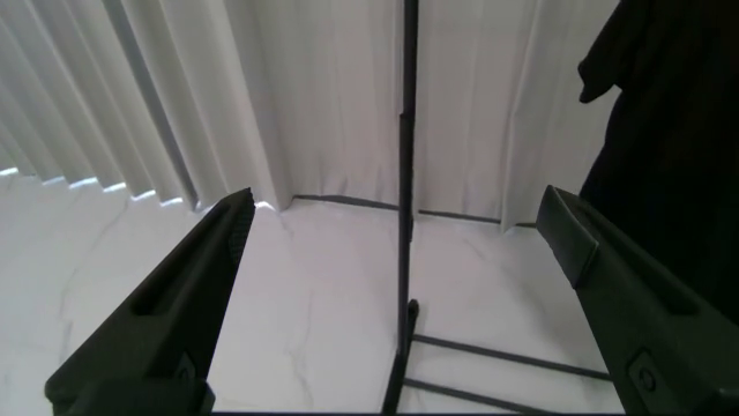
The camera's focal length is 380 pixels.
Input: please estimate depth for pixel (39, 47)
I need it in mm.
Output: 1448
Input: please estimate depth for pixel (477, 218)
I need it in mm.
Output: 1554
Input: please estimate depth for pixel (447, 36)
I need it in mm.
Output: 1182
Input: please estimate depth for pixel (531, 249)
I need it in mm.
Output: 1416
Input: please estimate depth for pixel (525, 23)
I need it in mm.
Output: 1113
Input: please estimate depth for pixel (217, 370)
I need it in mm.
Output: 1077
